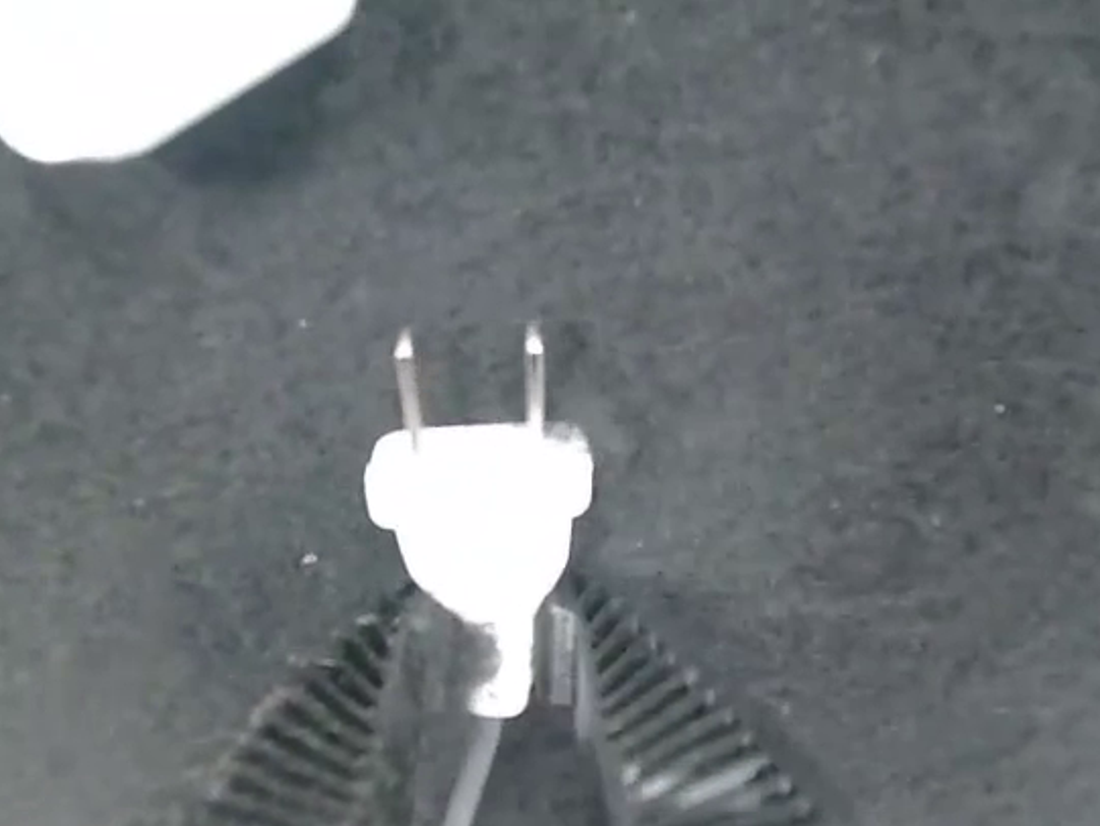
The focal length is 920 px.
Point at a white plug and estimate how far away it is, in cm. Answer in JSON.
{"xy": [480, 501], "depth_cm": 10.5}
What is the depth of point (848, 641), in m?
0.121
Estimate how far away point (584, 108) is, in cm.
9.3
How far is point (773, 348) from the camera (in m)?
0.104
